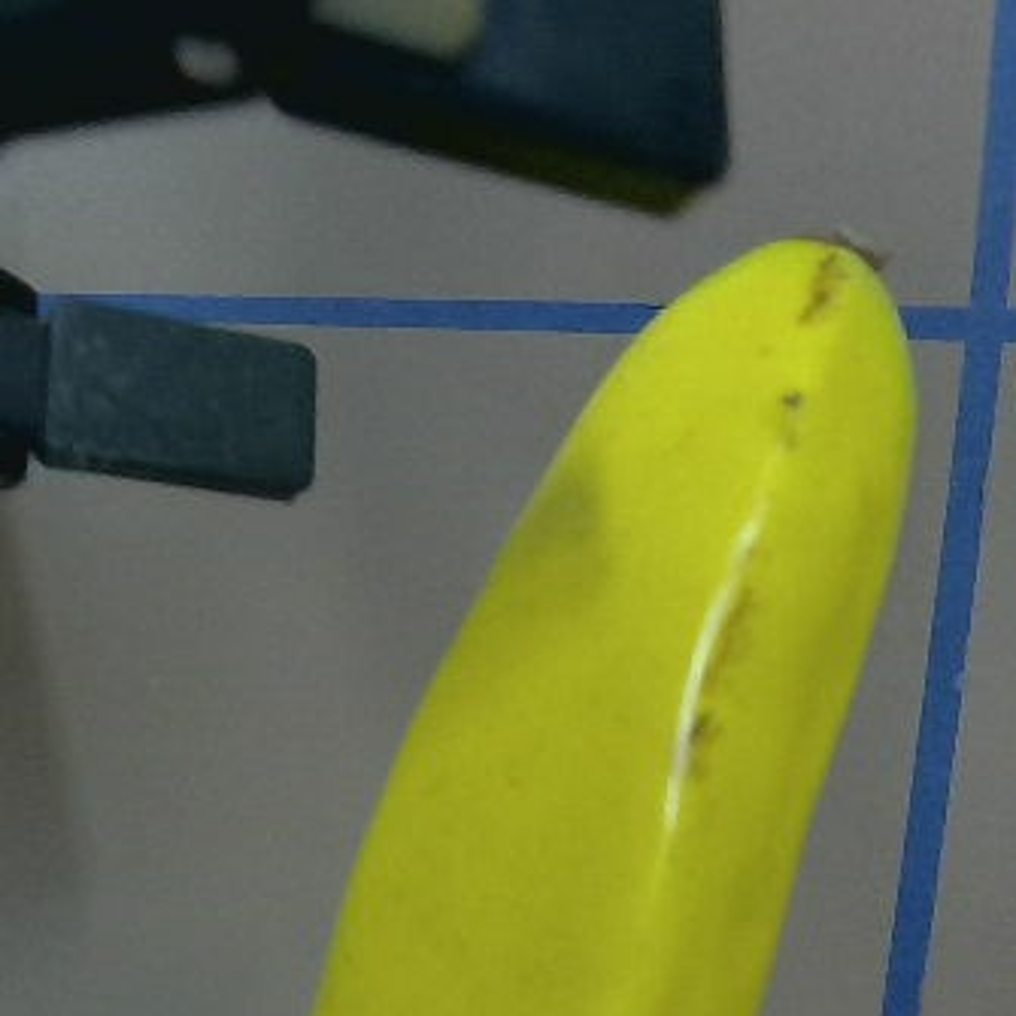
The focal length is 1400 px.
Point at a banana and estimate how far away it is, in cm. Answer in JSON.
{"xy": [553, 953], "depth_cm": 12.1}
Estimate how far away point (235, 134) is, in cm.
51.5
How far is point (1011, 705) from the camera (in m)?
0.39
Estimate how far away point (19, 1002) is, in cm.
52.0
